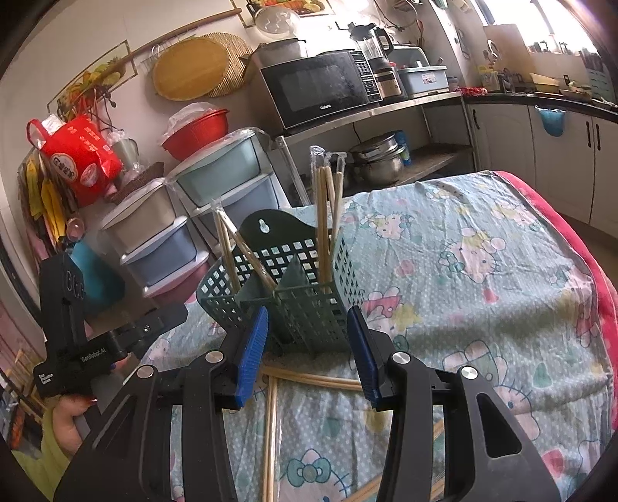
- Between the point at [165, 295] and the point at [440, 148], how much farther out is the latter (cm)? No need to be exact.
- about 42 centimetres
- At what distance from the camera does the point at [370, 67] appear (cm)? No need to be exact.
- about 78 centimetres
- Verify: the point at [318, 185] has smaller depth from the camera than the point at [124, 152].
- yes
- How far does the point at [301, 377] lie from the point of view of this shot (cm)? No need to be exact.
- about 24 centimetres
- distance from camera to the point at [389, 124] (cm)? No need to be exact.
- about 126 centimetres
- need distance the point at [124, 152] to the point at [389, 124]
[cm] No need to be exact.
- about 147 centimetres
